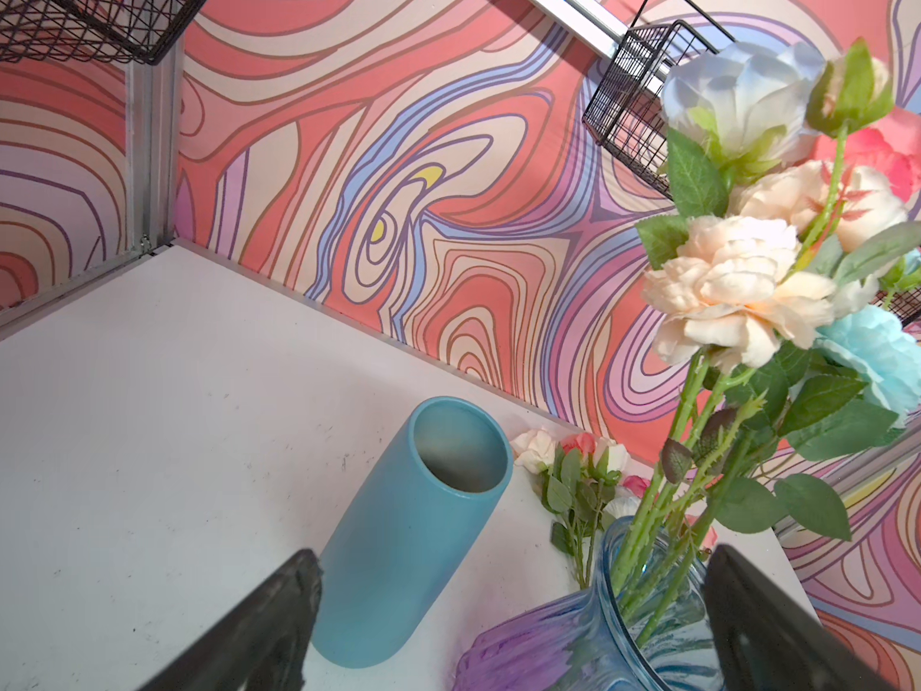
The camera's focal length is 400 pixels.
Would you say the vase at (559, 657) is farther from the viewer than the white flower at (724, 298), or closer to the viewer?
farther
Relative to the white flower, is the gripper on the left side? Answer yes or no.
yes
Which vertical image direction gets the gripper out of the way of the white flower?
down
Should the gripper move to the right or to the left in order to line up with the teal ceramic cylinder?
left
The location of the white flower at (724, 298): how do I move the light blue blossom at (865, 340) there, using the camera's left/right, up/down and forward/back? A rough figure will do.
left by 10 cm / up by 2 cm / back by 5 cm
Lateral avoidance of the vase: which direction should the gripper move?
left
As the frame is displayed, does the vase sit down or up from the white flower?
down
